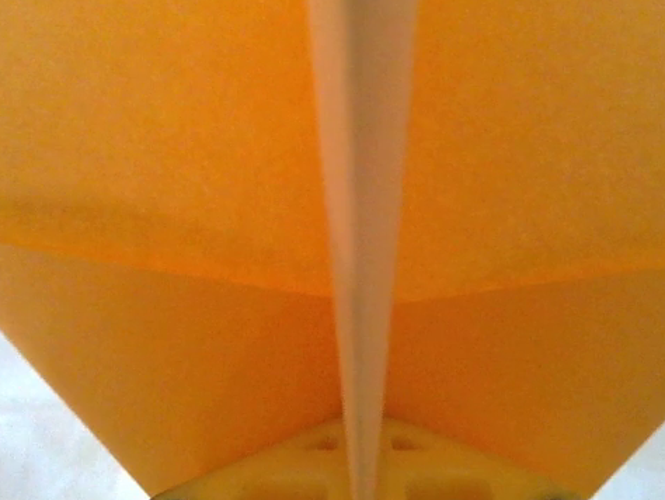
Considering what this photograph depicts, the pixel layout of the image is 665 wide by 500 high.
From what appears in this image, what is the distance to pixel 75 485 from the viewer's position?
0.18 m

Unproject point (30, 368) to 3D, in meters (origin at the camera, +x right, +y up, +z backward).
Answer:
(-0.093, -0.037, -0.174)

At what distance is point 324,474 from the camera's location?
0.07 m

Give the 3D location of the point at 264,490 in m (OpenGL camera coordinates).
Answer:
(-0.009, -0.031, -0.071)

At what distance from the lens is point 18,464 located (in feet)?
0.60

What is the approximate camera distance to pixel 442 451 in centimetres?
7.7

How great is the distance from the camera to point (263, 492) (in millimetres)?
71

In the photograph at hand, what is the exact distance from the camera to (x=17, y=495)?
184 mm

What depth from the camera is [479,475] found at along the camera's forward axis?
0.227 feet

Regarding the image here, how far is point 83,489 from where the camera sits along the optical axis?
0.18m

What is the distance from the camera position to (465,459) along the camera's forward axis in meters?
0.07
